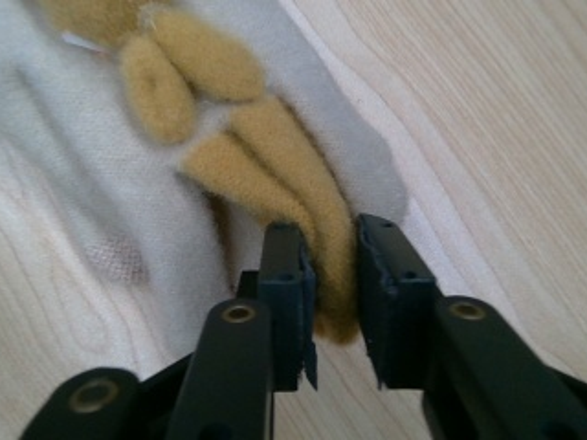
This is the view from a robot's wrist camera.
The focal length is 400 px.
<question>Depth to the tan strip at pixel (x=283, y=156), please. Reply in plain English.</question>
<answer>Measured from the camera, the tan strip at pixel (x=283, y=156) is 9.0 centimeters away.</answer>
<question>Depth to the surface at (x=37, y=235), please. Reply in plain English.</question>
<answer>Measured from the camera, the surface at (x=37, y=235) is 12.4 centimeters away.</answer>
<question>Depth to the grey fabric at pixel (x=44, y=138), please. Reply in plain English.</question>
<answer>Measured from the camera, the grey fabric at pixel (x=44, y=138) is 10.4 centimeters away.</answer>
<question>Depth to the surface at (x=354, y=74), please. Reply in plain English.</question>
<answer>Measured from the camera, the surface at (x=354, y=74) is 14.9 centimeters away.</answer>
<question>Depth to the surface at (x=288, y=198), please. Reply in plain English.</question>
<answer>Measured from the camera, the surface at (x=288, y=198) is 9.1 centimeters away.</answer>
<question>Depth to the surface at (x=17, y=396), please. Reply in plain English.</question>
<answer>Measured from the camera, the surface at (x=17, y=396) is 11.7 centimeters away.</answer>
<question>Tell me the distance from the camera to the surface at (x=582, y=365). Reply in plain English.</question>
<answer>Seen from the camera, the surface at (x=582, y=365) lies at a depth of 14.7 centimeters.</answer>
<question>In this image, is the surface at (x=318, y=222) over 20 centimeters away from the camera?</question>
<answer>nope</answer>
